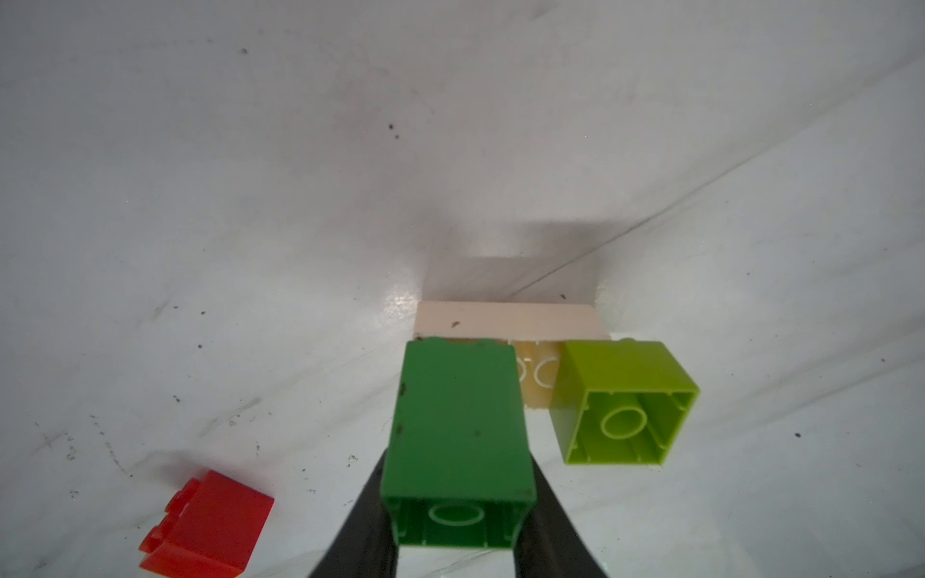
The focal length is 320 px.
In the photo, does the red lego brick at (x=200, y=543) lie right or left of the lime green brick at (x=624, y=394)?
A. right
B. left
B.
Does the lime green brick at (x=624, y=394) need to move down or up in the image so that it reaches the red lego brick at (x=200, y=543)?
A. up
B. down
B.
Would the fingertips overshoot the red lego brick at (x=200, y=543) if the gripper advanced 4.3cm?
A. No
B. Yes
B.
